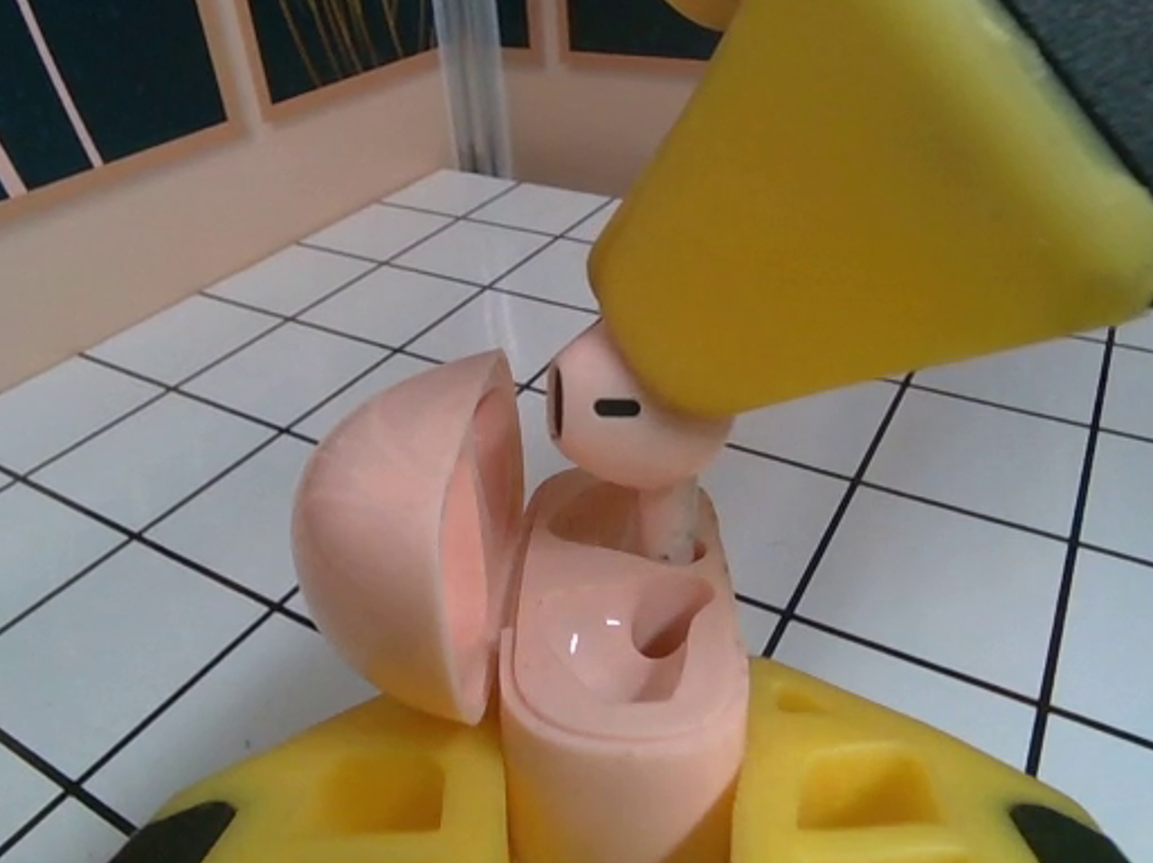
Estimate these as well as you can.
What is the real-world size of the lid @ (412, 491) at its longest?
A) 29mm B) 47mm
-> A
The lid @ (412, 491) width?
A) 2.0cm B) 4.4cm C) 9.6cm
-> A
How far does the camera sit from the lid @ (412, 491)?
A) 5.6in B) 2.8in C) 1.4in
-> B
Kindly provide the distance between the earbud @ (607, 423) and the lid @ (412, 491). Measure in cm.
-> 1.7cm.
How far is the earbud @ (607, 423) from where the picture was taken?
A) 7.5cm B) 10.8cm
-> A
